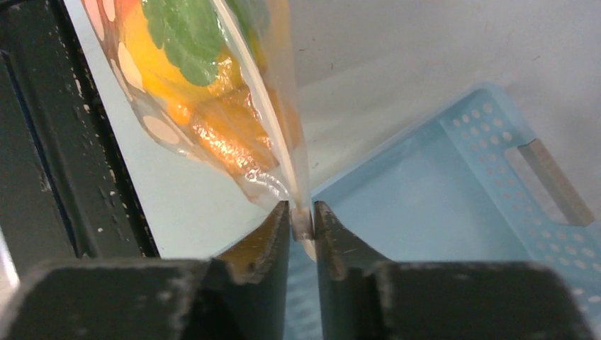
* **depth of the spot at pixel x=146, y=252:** 0.310 m
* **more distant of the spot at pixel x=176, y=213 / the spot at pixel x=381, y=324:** the spot at pixel x=176, y=213
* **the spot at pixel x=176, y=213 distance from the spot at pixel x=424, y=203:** 0.259 m
